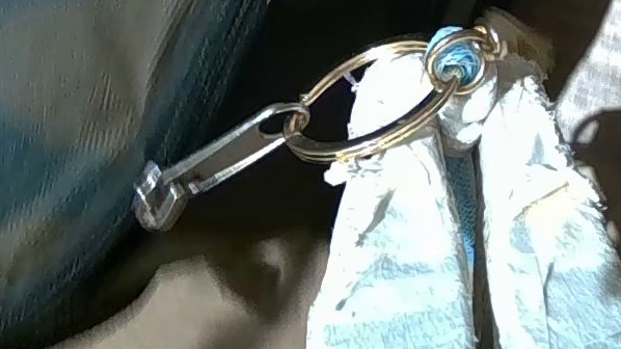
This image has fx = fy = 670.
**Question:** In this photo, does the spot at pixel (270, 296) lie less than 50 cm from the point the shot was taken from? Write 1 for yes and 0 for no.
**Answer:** 1

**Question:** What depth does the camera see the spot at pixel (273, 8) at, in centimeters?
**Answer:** Close to 12.7 cm.

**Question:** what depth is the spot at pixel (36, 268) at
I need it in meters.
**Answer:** Looks like 0.153 m.

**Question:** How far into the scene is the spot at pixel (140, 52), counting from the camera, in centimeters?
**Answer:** 13.9 cm.

